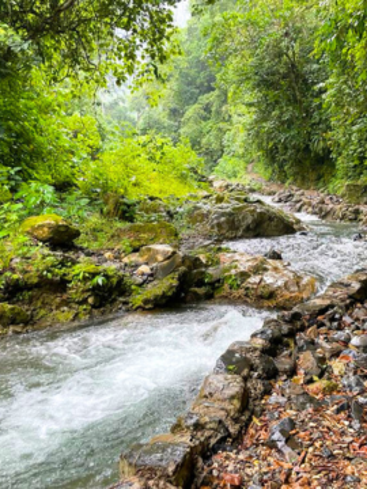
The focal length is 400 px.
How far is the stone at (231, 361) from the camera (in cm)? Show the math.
Opposite edges: (217, 360), (252, 366)
True size ≈ 27.6 cm
Size in pixels = √((252 − 217)² + (366 − 360)²) = 36 px
Depth = focal length × true size / size in pixels = 400 × 27.6 / 36 = 306.7 cm
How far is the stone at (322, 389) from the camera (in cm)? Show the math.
Opposite edges: (306, 389), (338, 385)
True size ≈ 23.0 cm
Size in pixels = √((338 − 306)² + (389 − 385)²) = 32 px
Depth = focal length × true size / size in pixels = 400 × 23.0 / 32 = 287.5 cm
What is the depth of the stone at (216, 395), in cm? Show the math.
Opposite edges: (193, 402), (247, 402)
True size ≈ 37.1 cm
Size in pixels = 247 − 193 = 54 px
Depth = focal length × true size / size in pixels = 400 × 37.1 / 54 = 274.8 cm
